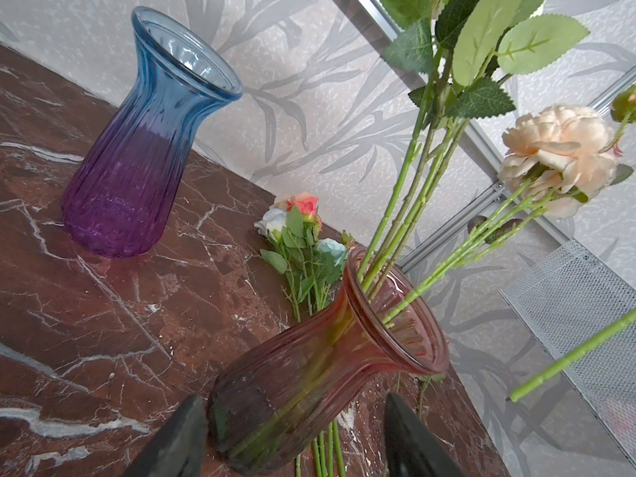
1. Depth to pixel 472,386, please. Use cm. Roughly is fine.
Pixel 472,386 sits about 82 cm away.
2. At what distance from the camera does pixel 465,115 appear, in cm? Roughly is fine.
Maybe 18 cm.
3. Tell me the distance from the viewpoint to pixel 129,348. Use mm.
Estimated at 286 mm.
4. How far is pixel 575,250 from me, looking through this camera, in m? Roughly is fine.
The depth is 0.72 m.
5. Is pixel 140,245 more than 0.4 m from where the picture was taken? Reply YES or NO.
NO
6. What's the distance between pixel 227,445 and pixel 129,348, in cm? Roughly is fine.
Straight line: 13 cm.
